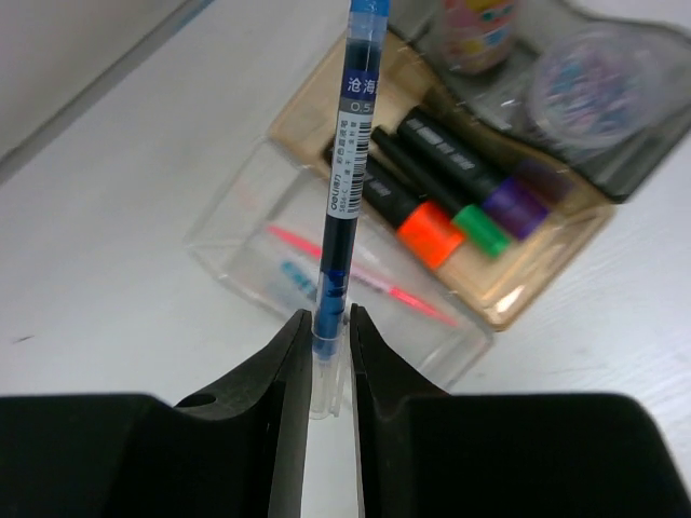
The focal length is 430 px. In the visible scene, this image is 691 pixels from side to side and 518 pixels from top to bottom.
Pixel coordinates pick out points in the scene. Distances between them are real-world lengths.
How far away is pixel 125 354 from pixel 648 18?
1.353ft

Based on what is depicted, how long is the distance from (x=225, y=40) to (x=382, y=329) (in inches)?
9.24

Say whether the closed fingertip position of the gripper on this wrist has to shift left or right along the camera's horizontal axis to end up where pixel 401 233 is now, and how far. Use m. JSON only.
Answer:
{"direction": "right", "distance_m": 0.038}

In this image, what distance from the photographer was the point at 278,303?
29.6 centimetres

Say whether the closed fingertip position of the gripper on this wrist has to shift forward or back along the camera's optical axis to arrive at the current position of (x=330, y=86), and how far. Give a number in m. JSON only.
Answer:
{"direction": "forward", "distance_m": 0.076}

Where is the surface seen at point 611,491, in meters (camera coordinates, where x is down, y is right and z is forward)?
(0.016, 0.019, 0.030)

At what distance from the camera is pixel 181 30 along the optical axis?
315 millimetres

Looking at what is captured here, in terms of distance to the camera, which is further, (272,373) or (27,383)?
(27,383)

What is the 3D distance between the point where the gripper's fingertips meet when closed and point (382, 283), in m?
0.133

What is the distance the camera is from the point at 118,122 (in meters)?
0.325

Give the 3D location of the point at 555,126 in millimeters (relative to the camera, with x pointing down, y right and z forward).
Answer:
(-65, 100, 203)

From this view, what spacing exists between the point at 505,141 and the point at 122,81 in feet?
0.941

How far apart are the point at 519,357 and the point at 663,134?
0.466 feet

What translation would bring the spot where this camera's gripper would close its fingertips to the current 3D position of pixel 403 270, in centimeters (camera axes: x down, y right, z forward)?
(-1.4, 4.1, 12.8)

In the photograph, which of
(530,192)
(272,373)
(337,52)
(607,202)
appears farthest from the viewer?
(530,192)

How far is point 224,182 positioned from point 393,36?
0.155 m

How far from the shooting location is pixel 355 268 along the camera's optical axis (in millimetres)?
284

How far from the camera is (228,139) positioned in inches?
12.00

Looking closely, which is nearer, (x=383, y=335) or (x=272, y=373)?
(x=272, y=373)

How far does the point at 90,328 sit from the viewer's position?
328 mm

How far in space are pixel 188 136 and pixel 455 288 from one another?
0.717 ft

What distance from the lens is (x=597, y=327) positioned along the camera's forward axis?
9.96 inches

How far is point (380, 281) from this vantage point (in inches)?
11.01

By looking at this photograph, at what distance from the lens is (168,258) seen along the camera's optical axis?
1.030 ft

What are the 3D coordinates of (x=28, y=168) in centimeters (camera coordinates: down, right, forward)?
(-7.6, -26.0, 34.4)

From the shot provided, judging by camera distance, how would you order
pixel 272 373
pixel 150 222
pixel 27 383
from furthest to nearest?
pixel 27 383 > pixel 150 222 > pixel 272 373
